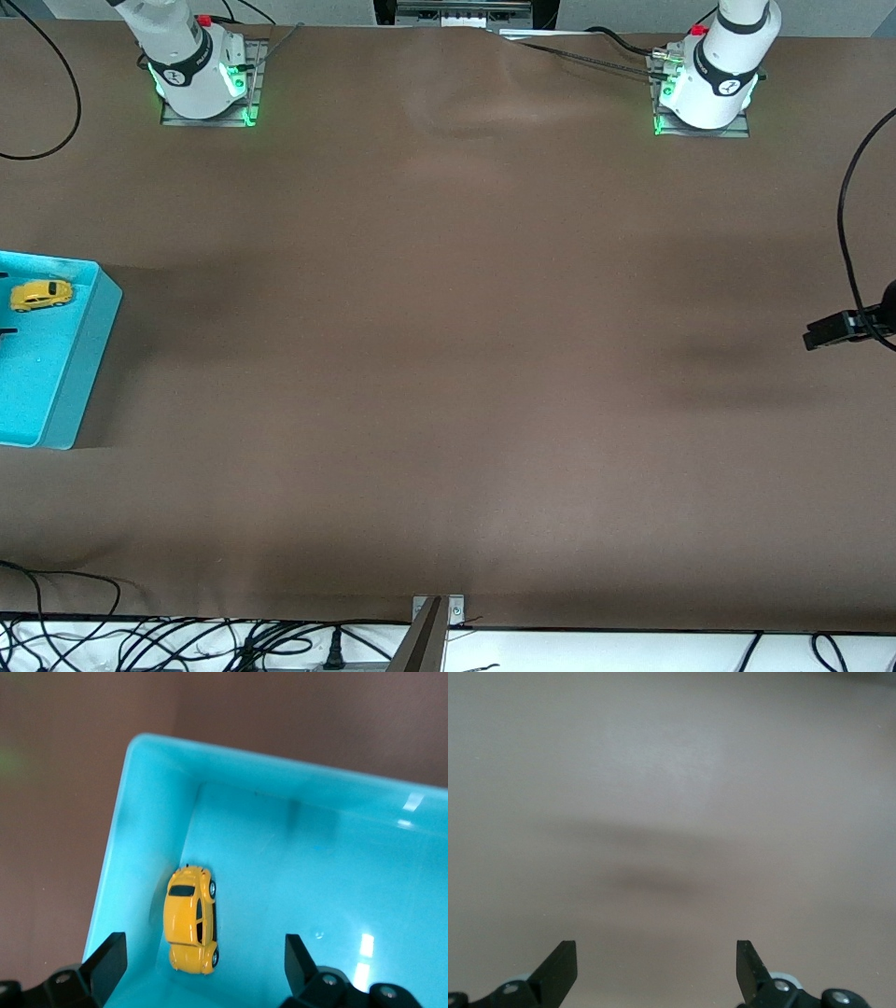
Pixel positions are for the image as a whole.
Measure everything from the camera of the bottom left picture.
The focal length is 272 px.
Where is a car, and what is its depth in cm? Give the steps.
Pixel: (190, 917)
Edges: (186, 864), (192, 973)
Apparent size = sqrt((192 - 186)^2 + (973 - 864)^2) = 109 px
True size: about 10.5 cm
Depth = focal length * true size / apparent size = 272 * 10.5 / 109 = 26.2 cm
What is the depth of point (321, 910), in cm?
24.3
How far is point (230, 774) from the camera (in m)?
0.240
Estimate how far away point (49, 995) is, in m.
0.097
